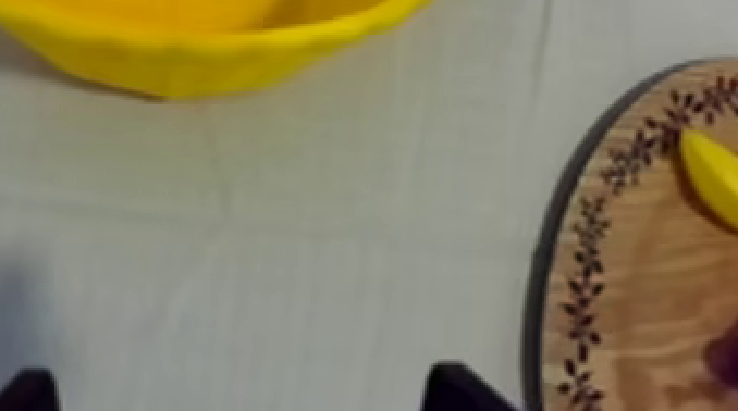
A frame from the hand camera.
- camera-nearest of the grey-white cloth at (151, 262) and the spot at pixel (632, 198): the grey-white cloth at (151, 262)
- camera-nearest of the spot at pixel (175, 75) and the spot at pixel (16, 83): the spot at pixel (175, 75)
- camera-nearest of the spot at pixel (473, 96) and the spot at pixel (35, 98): the spot at pixel (35, 98)
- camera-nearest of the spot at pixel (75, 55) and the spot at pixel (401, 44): the spot at pixel (75, 55)
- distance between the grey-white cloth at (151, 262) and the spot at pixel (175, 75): 10.0 cm
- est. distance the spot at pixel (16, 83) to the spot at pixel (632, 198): 31.0 cm
